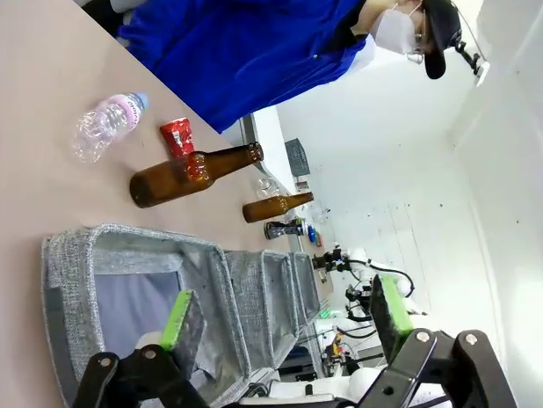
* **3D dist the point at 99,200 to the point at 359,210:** 346 cm
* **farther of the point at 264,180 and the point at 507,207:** the point at 507,207
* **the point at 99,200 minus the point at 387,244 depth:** -307 cm
